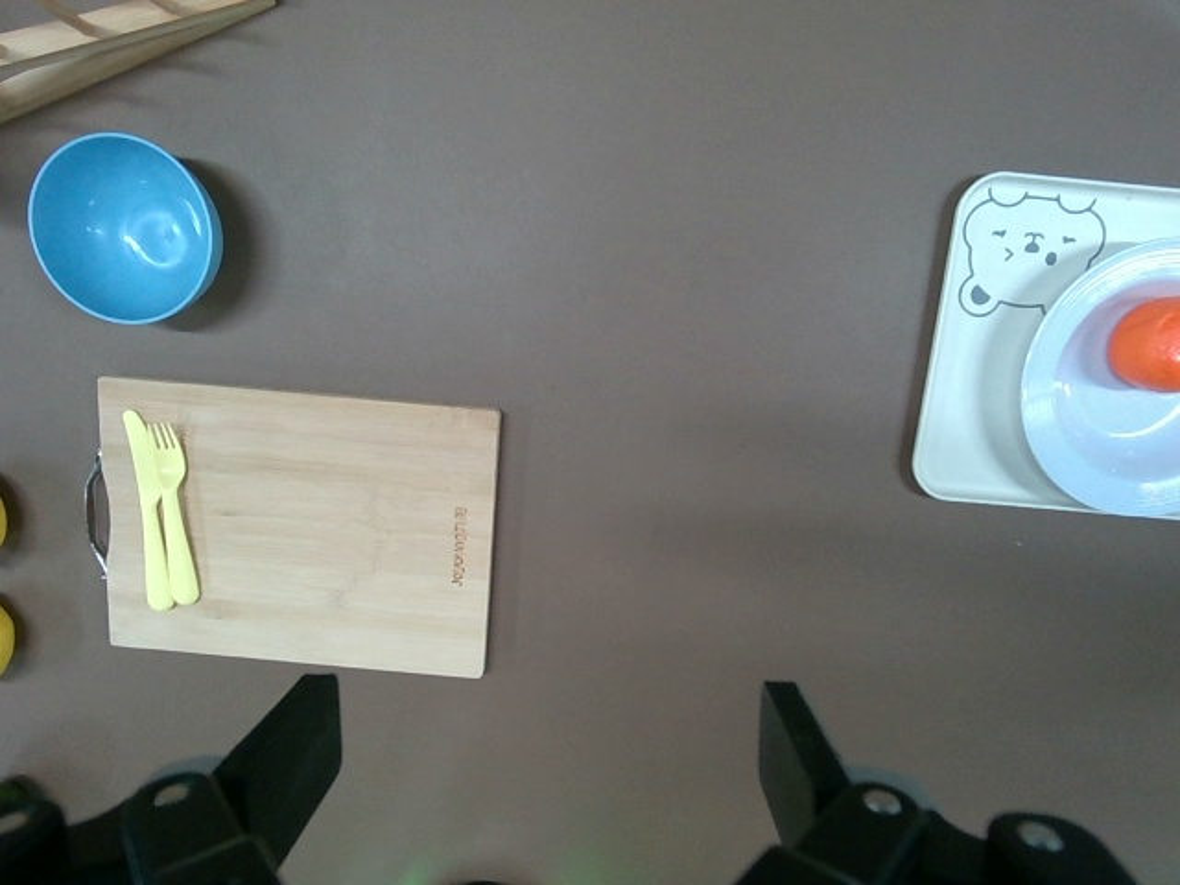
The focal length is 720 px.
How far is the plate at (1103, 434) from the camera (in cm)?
60.2
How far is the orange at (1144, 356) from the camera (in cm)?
55.9
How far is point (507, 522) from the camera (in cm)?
61.2
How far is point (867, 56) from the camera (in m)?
0.55
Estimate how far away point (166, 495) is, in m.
0.59
